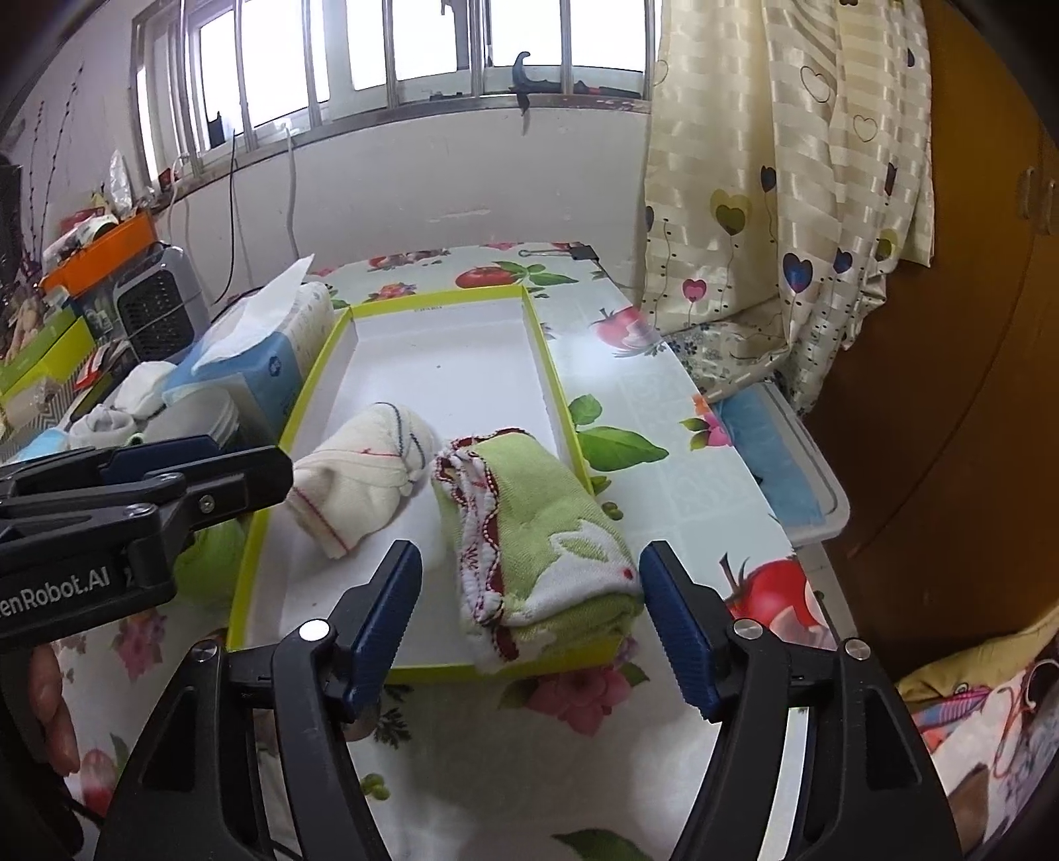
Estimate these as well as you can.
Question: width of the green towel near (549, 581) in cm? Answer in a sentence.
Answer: Width-wise, the green towel near (549, 581) comes in at 5 centimeters.

